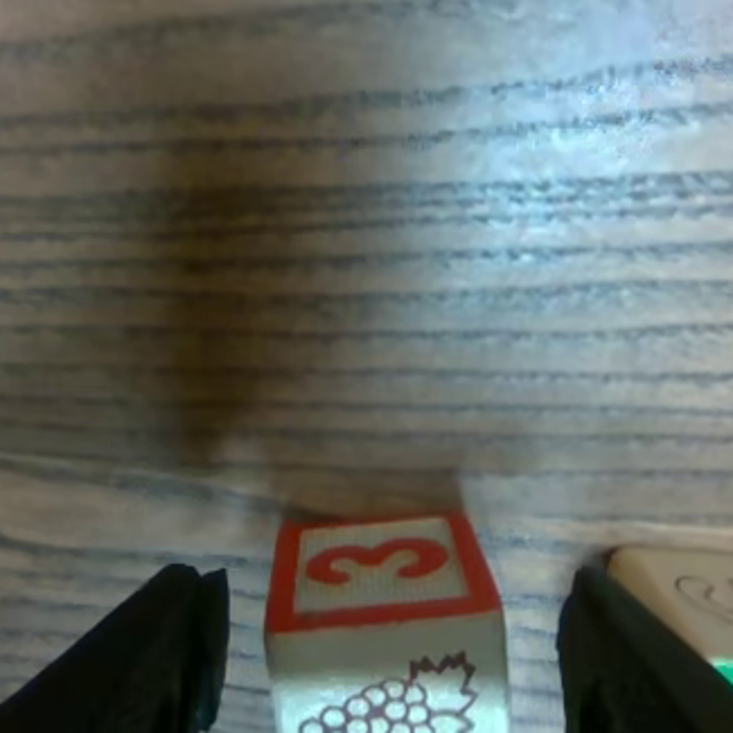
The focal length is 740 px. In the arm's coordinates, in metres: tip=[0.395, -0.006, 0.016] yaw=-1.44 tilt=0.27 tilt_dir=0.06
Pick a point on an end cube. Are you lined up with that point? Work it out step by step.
End cube: at (382, 585)
Spot straight below the gripper: (360, 609)
Gap right in the picture ≈ 0.003 m
Gap up in the picture ≈ 0.003 m
Picture right, in the arm's axes = (cos(yaw), sin(yaw)) = (cos(-1.44), sin(-1.44)) = (0.130, -0.991)
Picture up, in the arm's axes = (-sin(yaw), cos(yaw)) = (0.991, 0.130)
Move = gap right × picture right + gap up × picture up = 0.003 × (0.130, -0.991) + 0.003 × (0.991, 0.130) = (0.003, -0.003) m
New position = tip + move = (0.395, -0.006) + (0.003, -0.003) = (0.398, -0.009) m
Length of the move = √(0.003² + (-0.003)²) = 0.004 m
Lined up (within 0.02 m)? 0.004 < 0.02, so yes
